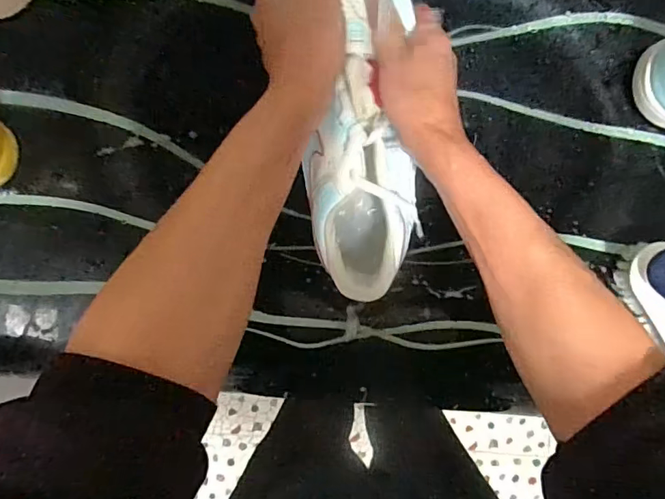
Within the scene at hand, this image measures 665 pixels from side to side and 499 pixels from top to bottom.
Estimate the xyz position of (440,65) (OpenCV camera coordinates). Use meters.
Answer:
(0.082, -0.139, 0.360)

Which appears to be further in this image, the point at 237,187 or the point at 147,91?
the point at 147,91

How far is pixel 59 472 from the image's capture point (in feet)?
0.769

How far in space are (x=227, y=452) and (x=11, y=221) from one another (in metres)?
0.934

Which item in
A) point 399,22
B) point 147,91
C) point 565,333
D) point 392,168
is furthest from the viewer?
point 147,91

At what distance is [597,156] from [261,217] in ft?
1.109

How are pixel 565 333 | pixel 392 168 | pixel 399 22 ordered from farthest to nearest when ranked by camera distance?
pixel 392 168
pixel 399 22
pixel 565 333

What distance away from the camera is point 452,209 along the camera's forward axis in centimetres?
35.0

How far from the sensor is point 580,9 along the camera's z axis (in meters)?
0.423

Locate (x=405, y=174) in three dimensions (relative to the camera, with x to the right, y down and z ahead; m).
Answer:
(0.065, -0.066, 0.422)

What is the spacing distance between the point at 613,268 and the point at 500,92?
20.8 cm

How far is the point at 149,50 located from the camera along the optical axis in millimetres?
466

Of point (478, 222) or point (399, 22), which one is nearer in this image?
point (478, 222)

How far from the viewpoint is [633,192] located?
1.476ft

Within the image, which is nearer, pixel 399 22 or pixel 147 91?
pixel 399 22

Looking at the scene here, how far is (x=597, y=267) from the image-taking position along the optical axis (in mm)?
433

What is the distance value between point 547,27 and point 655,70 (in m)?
0.104

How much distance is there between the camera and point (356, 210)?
46.5 centimetres

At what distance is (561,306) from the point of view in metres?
0.292

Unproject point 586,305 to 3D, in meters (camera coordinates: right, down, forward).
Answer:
(0.155, 0.034, 0.289)

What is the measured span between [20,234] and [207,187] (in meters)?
0.265

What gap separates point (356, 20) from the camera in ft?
1.207

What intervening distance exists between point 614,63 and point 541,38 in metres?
0.069
